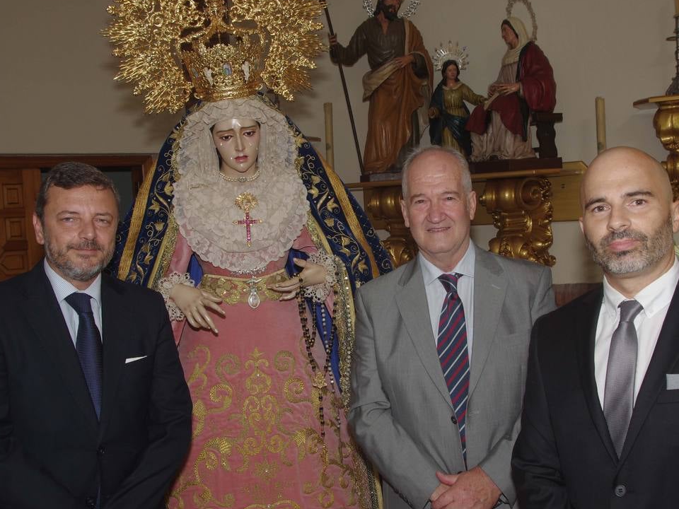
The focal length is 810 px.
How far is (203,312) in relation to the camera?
9.63 feet

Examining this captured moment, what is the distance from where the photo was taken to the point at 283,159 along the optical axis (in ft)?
10.7

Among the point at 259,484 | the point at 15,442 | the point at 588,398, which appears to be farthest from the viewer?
the point at 259,484

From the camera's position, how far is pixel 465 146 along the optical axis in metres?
6.09

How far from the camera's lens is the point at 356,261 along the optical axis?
126 inches

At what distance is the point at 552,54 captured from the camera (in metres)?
6.10

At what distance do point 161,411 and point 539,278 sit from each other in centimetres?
118

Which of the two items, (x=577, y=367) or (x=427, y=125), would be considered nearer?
(x=577, y=367)

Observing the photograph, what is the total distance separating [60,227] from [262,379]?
1.08 m

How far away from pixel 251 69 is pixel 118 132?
12.2 feet

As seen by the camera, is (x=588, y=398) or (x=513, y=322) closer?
(x=588, y=398)

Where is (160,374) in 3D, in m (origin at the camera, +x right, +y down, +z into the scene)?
(-0.53, 0.36, 2.44)

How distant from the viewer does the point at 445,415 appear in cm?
223

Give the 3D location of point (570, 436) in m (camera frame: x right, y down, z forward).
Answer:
(0.50, 0.40, 1.75)

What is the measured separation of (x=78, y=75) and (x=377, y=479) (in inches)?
181

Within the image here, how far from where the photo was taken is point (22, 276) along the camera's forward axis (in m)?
2.29

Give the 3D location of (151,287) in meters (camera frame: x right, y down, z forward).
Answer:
(-0.71, 0.13, 3.11)

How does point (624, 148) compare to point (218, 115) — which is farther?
point (218, 115)

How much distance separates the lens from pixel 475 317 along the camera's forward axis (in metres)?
2.29

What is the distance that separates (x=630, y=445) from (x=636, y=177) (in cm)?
57

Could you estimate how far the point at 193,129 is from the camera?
322cm

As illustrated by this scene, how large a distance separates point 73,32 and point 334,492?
4.77 meters

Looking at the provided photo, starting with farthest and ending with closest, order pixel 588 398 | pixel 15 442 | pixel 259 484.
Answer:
1. pixel 259 484
2. pixel 15 442
3. pixel 588 398
